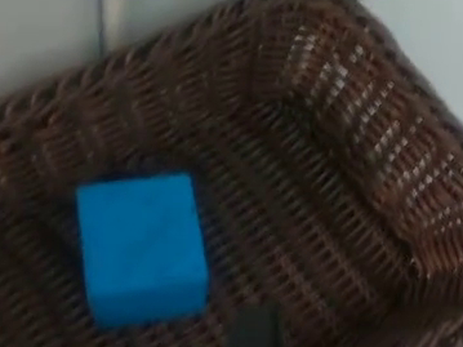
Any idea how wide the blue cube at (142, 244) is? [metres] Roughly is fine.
The width of the blue cube at (142, 244) is 0.05 m.
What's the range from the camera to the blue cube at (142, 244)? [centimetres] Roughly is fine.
The estimated depth of the blue cube at (142, 244) from the camera is 33 cm.
